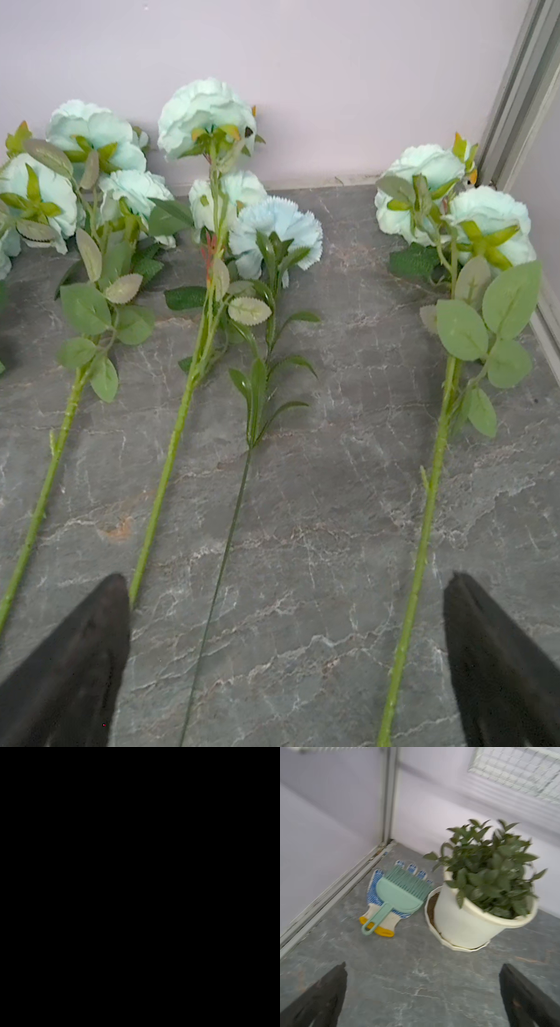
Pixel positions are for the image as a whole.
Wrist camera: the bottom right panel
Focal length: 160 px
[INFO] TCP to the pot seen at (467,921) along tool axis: 5.5 inches
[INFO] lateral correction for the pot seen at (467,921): right
